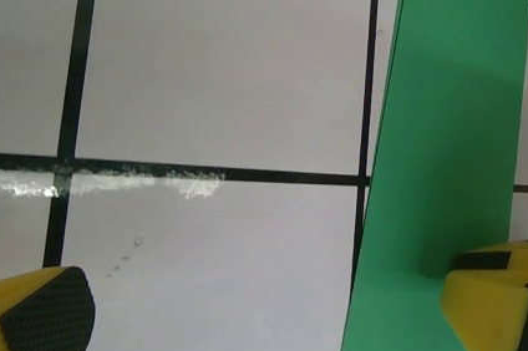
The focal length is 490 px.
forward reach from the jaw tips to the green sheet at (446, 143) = 12 centimetres
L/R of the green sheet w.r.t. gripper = right
